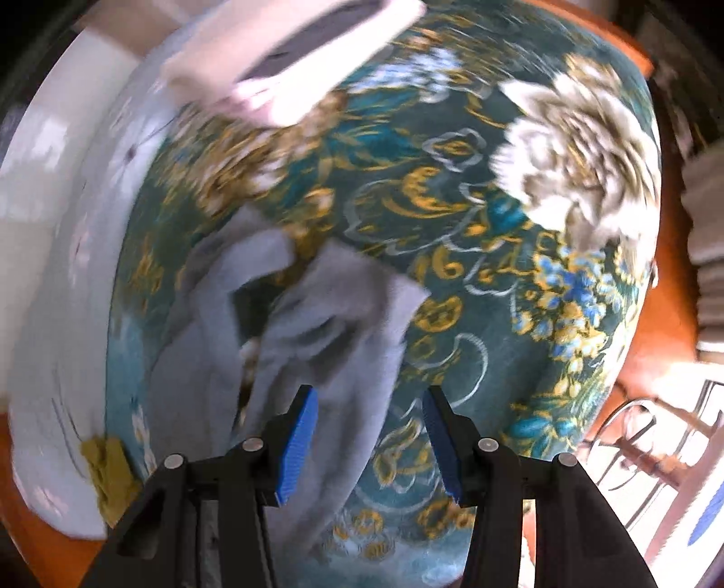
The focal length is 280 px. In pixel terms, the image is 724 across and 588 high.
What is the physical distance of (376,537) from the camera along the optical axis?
24.7cm

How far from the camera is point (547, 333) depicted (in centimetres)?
19.7

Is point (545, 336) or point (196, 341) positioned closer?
point (545, 336)

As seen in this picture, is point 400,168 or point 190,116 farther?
point 190,116

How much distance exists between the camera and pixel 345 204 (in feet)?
0.799

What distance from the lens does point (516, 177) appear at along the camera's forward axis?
0.200 metres

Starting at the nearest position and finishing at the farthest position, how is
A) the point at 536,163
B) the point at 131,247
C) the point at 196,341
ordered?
the point at 536,163 < the point at 196,341 < the point at 131,247

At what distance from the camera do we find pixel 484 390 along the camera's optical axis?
0.210 m

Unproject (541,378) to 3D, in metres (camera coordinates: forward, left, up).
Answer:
(0.198, -0.150, -0.052)

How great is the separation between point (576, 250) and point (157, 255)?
20.77 inches

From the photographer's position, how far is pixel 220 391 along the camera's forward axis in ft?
0.933

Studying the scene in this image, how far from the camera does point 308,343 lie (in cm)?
24.8

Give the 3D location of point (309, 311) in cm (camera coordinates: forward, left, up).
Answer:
(24.2, 4.9, 0.5)

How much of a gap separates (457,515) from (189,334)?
1.232 ft

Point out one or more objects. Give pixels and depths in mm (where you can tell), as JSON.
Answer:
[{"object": "trousers", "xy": [317, 326], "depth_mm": 245}, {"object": "yellow cloth", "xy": [109, 471]}]

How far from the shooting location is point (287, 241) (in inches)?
10.23

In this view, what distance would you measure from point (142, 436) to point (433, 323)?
1.845ft

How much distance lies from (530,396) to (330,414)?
17.9 cm
